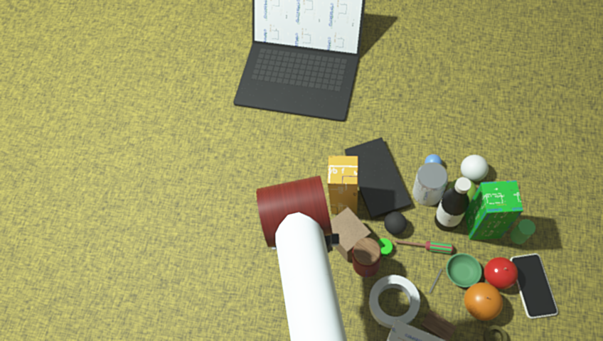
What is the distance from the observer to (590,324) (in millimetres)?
1182

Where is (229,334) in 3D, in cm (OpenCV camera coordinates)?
(-17.1, 38.9, 124.8)

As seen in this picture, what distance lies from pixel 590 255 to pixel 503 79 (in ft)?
1.72

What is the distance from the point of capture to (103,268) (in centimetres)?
134.6

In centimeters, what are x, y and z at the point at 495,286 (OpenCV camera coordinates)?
(44.4, 26.5, 120.0)

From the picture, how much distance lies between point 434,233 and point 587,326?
388mm

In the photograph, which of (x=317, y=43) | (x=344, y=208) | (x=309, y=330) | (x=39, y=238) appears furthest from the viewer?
(x=317, y=43)

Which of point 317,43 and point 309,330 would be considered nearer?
point 309,330

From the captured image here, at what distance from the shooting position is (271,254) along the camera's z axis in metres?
1.32

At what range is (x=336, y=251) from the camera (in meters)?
1.31

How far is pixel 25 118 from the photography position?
1.57m

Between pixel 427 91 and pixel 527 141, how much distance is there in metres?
0.30

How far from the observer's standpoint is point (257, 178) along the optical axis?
141.3cm

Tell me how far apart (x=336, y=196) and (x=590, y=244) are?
61.9cm

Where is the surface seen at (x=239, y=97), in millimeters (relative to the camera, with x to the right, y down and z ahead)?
(-179, -210, 1514)

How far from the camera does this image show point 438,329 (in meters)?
1.19

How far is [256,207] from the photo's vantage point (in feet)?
4.52

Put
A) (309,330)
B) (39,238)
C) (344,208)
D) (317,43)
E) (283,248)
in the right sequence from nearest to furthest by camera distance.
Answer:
(309,330)
(283,248)
(344,208)
(39,238)
(317,43)

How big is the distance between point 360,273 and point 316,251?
0.57m

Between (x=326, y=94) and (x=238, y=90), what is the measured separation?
0.836ft

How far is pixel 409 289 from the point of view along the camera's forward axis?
1205 mm

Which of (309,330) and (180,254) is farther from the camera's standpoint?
(180,254)
